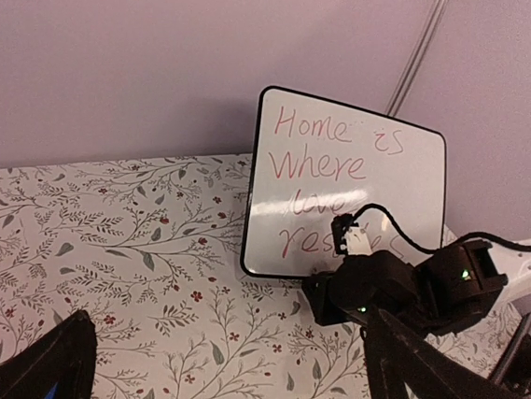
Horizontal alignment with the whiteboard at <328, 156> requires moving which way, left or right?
It's right for the whiteboard at <328, 156>.
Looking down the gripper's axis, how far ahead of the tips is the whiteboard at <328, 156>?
Estimated 40.0 cm.
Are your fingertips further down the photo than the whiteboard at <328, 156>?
Yes.
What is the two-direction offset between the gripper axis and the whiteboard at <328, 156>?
You'd move 16.0 cm to the right and 10.8 cm down.
